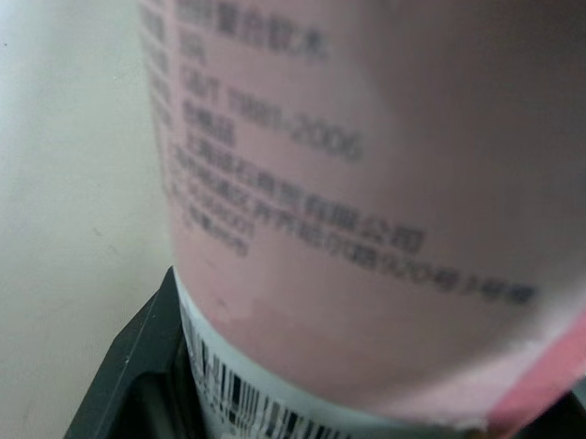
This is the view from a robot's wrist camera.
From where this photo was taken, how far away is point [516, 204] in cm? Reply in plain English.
It's about 4.3 cm away.
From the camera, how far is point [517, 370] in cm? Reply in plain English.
Estimated at 5.4 cm.
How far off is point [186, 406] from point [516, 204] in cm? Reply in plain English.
Estimated: 6.0 cm.
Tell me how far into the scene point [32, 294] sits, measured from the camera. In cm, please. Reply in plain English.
Depth: 11.3 cm.
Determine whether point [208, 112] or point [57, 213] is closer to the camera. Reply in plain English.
Point [208, 112], by the look of it.
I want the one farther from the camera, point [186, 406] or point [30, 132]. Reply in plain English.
My answer is point [30, 132].
